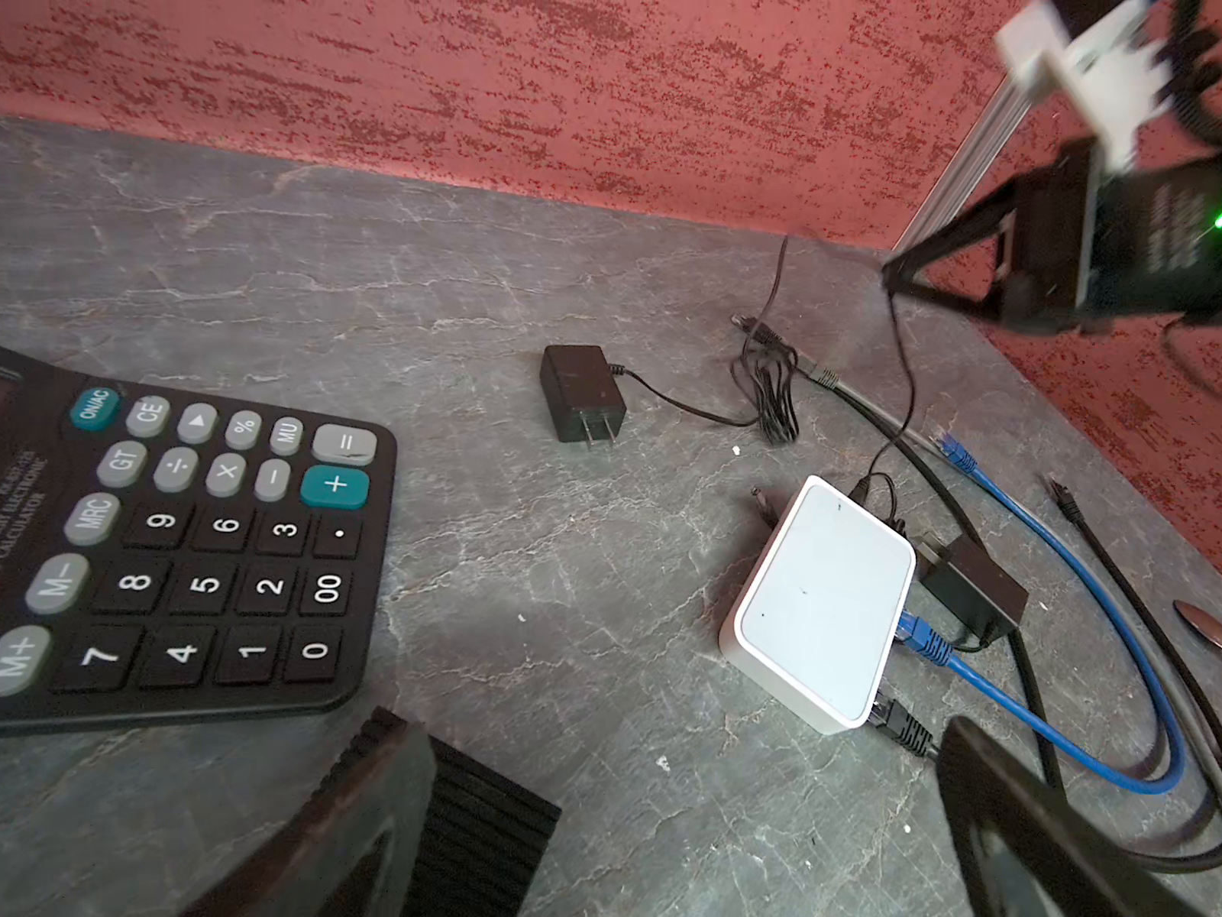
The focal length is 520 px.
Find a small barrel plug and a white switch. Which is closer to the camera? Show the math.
Small barrel plug: at (758, 503), depth: about 31.6 cm
White switch: at (824, 604), depth: about 24.7 cm
Compare the depths: 24.7 < 31.6
Closer to the camera: white switch
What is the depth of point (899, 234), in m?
0.738
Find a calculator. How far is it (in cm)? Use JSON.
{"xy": [163, 549], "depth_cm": 17.1}
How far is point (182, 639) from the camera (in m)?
0.159
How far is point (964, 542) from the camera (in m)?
0.321
